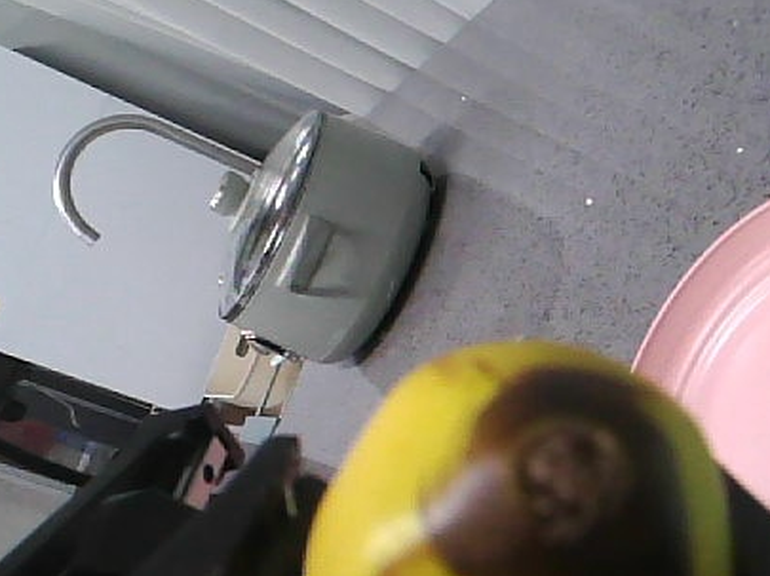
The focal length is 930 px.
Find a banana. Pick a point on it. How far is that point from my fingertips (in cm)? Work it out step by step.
Where the fingertips would meet: pixel (480, 501), depth ~ 11.7 cm
Banana: pixel (519, 559), depth ~ 6.5 cm
Forward = object depth - fingertip depth = 6.5 - 11.7 = -5.2 cm
Right of the fingertips ~ 0.1 cm
Down from the fingertips ~ -1.0 cm
Distance = sqrt(forward**2 + right**2 + down**2) = sqrt((-5.2)**2 + 0.1**2 + (-1.0)**2) = 5.3 cm
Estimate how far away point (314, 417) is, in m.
1.01
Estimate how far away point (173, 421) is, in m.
0.21
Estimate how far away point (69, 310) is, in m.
1.77
